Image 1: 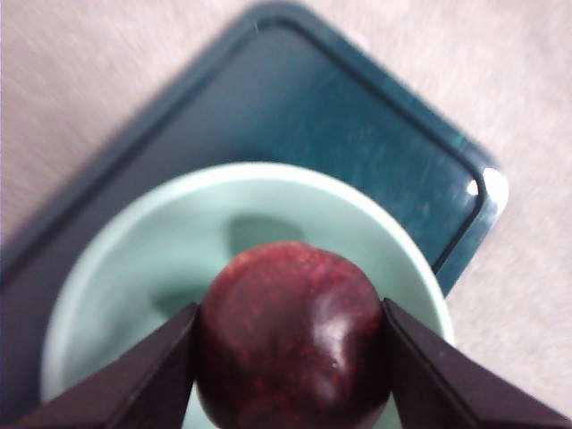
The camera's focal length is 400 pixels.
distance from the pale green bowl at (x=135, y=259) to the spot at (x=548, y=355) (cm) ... 19.6
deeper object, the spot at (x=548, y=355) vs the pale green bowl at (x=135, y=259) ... spot at (x=548, y=355)
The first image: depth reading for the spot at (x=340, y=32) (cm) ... 22.4
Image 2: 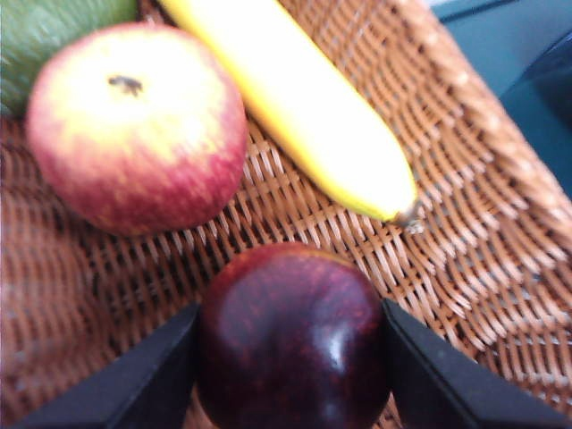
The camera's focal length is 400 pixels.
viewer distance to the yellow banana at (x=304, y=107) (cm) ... 16.0
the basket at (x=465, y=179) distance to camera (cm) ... 15.7
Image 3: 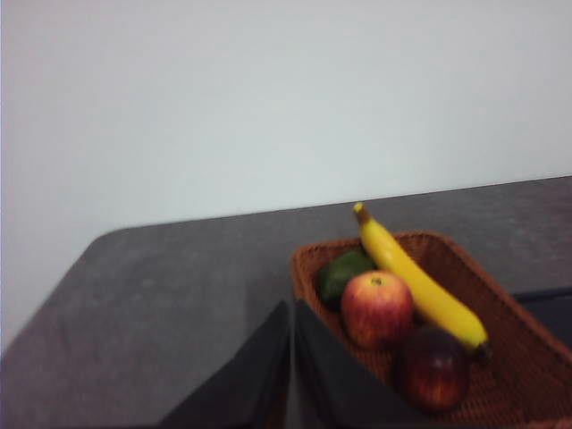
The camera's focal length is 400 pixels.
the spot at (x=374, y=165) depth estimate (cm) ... 77.7
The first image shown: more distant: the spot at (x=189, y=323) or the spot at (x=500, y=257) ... spot at (x=500, y=257)
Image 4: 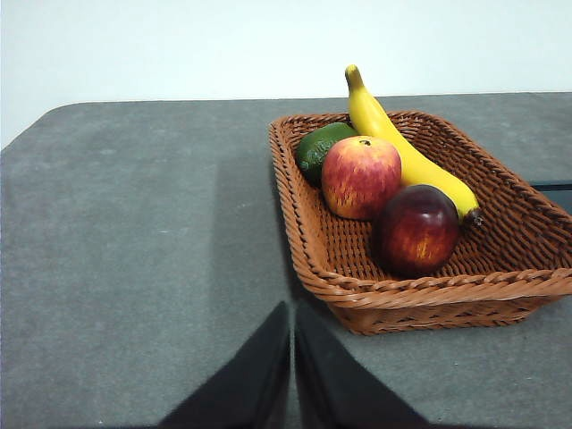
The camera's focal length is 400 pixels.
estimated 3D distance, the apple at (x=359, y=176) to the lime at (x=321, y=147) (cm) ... 7.7
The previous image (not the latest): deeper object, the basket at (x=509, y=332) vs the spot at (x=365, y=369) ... basket at (x=509, y=332)
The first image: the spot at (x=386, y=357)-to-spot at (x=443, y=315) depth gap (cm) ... 3.3
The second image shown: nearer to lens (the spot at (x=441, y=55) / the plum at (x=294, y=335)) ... plum at (x=294, y=335)
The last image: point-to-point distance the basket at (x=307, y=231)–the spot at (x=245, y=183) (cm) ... 20.6
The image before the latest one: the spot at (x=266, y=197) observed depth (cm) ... 77.6
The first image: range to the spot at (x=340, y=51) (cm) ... 21.5
